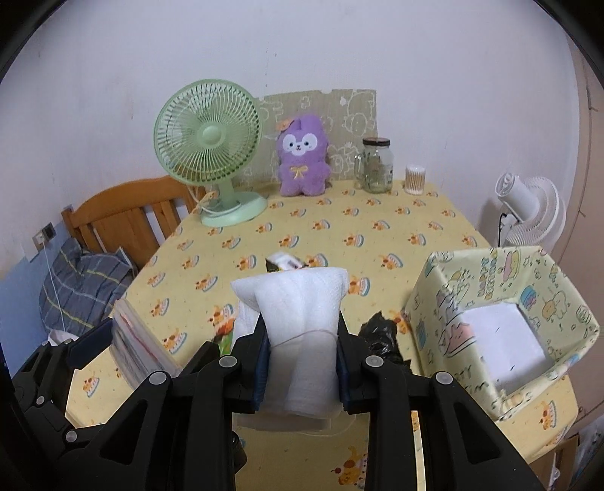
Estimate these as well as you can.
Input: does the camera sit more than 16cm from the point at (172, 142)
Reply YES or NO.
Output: YES
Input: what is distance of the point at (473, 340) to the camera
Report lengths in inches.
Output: 4.6in
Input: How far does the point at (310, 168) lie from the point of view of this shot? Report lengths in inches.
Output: 21.6in
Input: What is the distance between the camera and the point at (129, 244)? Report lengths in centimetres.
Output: 82.7cm
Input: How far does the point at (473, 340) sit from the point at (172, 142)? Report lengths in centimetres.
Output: 49.4cm
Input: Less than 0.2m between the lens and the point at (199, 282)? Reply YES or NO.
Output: NO
